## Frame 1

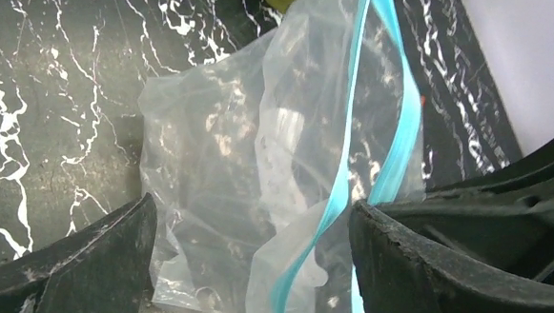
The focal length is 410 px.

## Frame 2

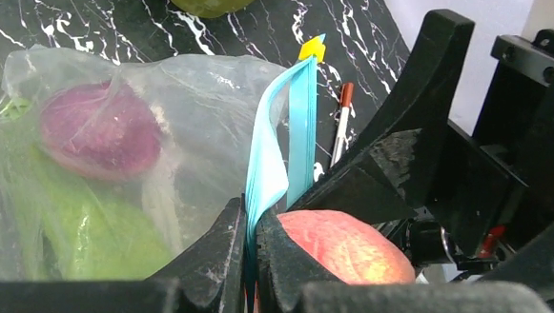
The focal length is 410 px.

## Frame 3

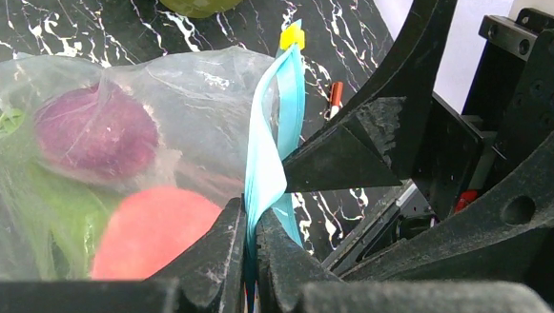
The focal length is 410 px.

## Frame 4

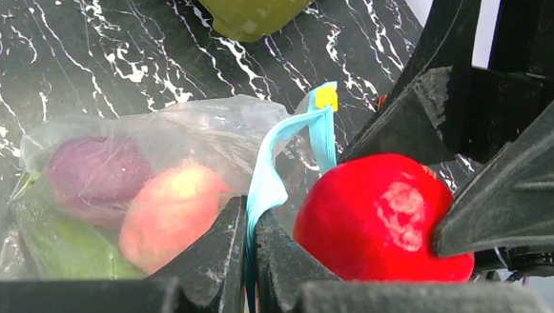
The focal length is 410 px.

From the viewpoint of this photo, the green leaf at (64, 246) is 31.9 centimetres away.
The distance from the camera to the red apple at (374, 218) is 15.4 centimetres.
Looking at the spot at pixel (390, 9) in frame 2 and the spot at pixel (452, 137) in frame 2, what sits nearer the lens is the spot at pixel (452, 137) in frame 2.
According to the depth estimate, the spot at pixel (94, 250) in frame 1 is 9.2 centimetres from the camera.
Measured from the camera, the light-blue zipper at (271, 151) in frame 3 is 13.7 centimetres away.
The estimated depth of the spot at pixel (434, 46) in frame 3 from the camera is 19.1 centimetres.
